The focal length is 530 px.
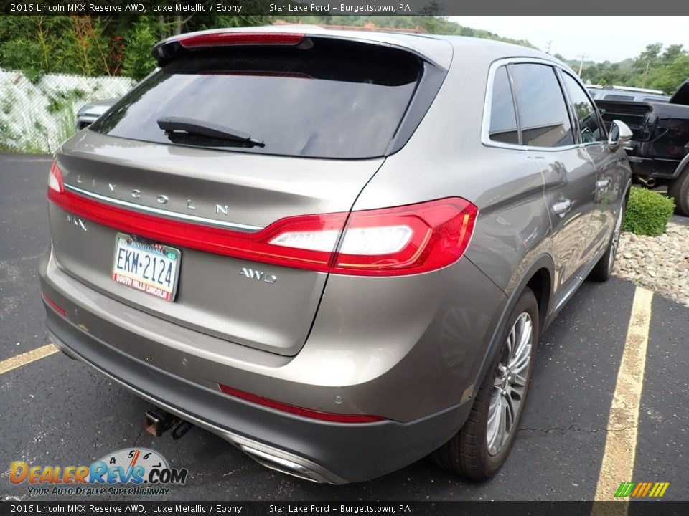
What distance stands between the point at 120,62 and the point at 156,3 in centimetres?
191

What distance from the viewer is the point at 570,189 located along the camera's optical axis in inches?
102

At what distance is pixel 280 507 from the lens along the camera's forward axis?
2.08 meters

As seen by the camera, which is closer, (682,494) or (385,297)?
(385,297)

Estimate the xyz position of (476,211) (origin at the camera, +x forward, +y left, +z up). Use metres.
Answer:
(1.71, -0.43, 0.15)

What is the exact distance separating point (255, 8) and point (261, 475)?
58.0ft

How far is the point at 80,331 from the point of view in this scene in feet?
6.65

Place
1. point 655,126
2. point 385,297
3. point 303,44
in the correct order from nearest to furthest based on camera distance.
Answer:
point 385,297
point 303,44
point 655,126

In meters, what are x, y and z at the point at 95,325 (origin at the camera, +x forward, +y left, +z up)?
(1.93, 0.92, -0.25)

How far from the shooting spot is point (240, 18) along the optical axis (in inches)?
632

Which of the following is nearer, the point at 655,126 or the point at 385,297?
the point at 385,297

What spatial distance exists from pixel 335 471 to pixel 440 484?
791 millimetres

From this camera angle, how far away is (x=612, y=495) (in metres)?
2.23

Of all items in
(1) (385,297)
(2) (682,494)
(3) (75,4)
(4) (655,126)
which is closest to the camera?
(1) (385,297)

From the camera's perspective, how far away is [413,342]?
1541 millimetres

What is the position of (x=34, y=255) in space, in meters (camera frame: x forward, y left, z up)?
(4.55, 2.68, 0.02)

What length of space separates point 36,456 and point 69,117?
11737mm

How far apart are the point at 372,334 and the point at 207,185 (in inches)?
26.5

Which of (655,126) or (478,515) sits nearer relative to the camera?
(478,515)

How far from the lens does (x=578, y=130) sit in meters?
3.20

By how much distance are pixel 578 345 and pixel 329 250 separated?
269cm

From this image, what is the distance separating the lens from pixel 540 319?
2.54m

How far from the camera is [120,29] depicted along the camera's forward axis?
14.2 m
